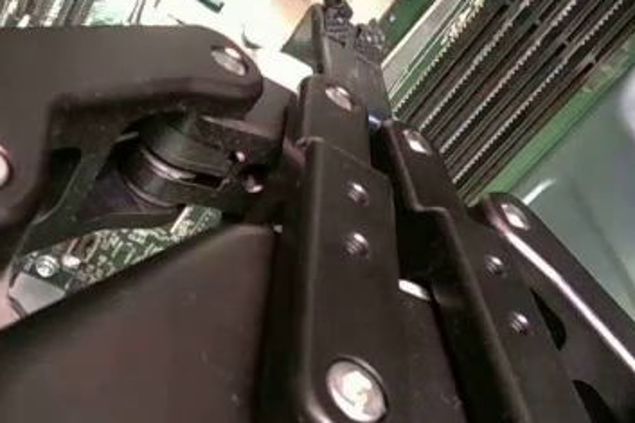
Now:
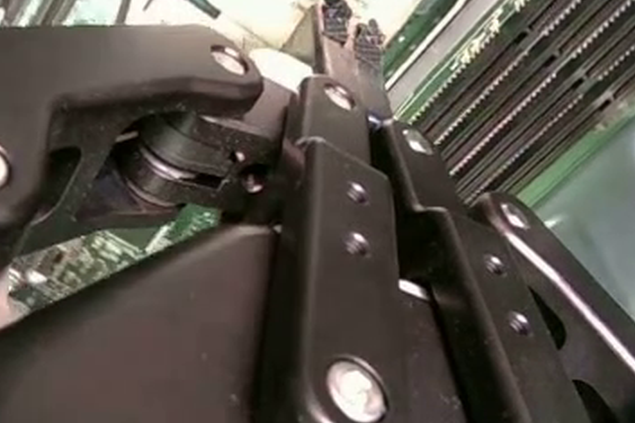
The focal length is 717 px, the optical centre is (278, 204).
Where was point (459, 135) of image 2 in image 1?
[453, 105]
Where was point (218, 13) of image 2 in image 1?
[220, 7]
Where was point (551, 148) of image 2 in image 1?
[541, 113]
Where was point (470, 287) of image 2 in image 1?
on the gripper
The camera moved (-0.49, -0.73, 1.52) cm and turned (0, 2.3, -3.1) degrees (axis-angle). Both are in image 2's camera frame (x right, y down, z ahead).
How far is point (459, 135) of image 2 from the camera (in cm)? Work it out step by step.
Match in image 1: (453, 105)
Lens distortion: small
Without the rotation = (453, 105) rotated by (0, -2.3, 3.1) degrees = (428, 115)
Disparity in x = 428 − 459 = -31 px
Pixels from centre = 428 − 278 = 150 px
Depth = (focal length × move right − pixels from centre × move ahead) / disparity = (717 × (-0.49) − 150 × 1.52) / (-31) = (-351.33 − 228) / (-31) = -579.33 / (-31) = 18.7 cm
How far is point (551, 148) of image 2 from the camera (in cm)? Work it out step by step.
Match in image 1: (541, 113)
Lens distortion: small
Without the rotation = (541, 113) rotated by (0, -2.3, 3.1) degrees = (513, 128)
Disparity in x = 513 − 551 = -38 px
Pixels from centre = 513 − 278 = 235 px
Depth = (focal length × move right − pixels from centre × move ahead) / disparity = (717 × (-0.49) − 235 × 1.52) / (-38) = (-351.33 − 357.2) / (-38) = -708.53 / (-38) = 18.6 cm
